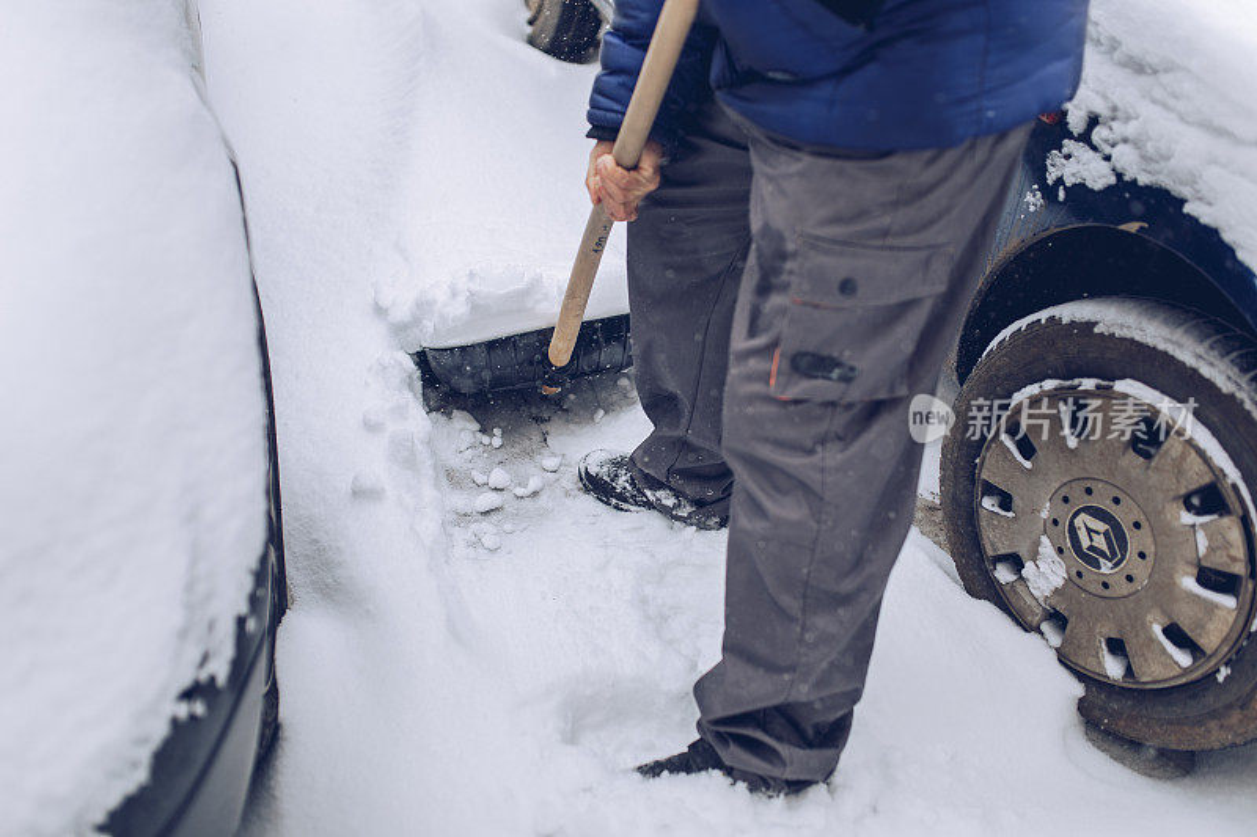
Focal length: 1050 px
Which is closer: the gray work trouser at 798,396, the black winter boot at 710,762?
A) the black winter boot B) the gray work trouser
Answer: B)
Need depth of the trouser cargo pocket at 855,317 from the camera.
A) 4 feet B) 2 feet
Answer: A)
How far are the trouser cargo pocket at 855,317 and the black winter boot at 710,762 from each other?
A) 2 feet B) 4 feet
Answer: A)
